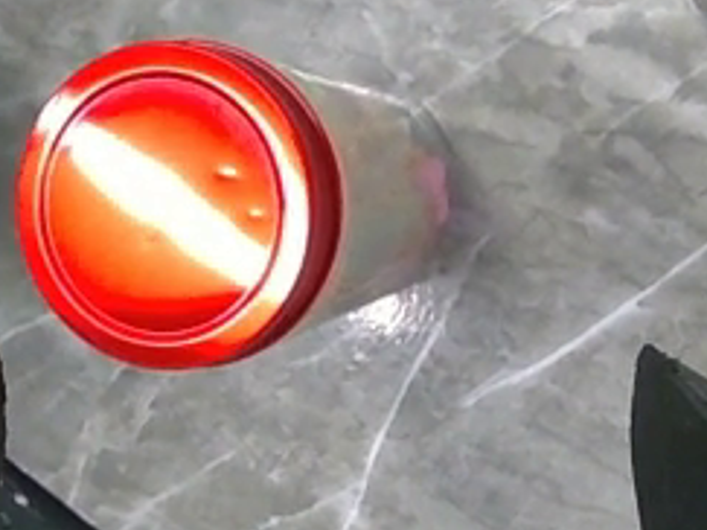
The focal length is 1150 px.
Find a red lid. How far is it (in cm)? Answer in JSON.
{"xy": [176, 173], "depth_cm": 21.3}
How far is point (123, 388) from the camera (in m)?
0.360
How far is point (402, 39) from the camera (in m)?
0.327
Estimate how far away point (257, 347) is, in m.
0.215
